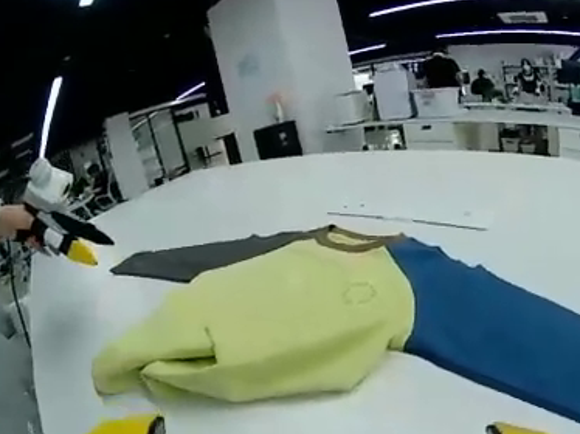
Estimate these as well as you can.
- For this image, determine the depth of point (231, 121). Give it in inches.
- Roughly 137.8 in from the viewpoint.
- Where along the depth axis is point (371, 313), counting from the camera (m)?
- 0.288 m from the camera.
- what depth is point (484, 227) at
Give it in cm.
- Its depth is about 40.9 cm.
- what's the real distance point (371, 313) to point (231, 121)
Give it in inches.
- Somewhere around 137.5 in.
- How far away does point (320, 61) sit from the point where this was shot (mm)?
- Close to 2964 mm.
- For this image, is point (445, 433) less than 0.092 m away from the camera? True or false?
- False.
